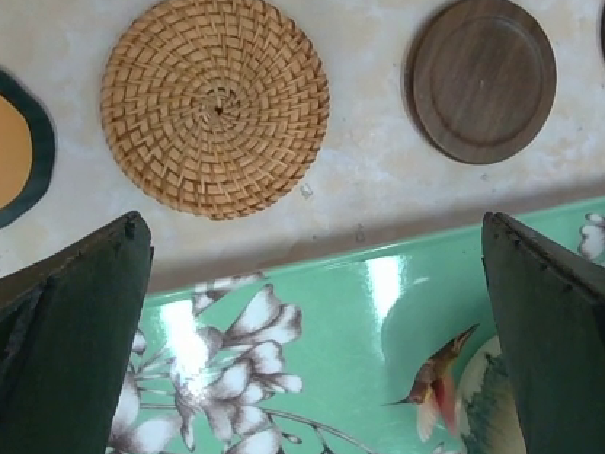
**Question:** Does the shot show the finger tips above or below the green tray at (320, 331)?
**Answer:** above

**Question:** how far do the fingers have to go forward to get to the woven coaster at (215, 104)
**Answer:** 11.0 centimeters

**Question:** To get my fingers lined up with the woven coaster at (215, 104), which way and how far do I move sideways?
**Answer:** 4.8 centimeters to the left

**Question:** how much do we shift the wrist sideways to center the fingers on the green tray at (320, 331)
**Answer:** 0.3 centimeters to the right

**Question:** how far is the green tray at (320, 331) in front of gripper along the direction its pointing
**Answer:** 4.0 centimeters

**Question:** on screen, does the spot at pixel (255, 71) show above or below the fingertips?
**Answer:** above

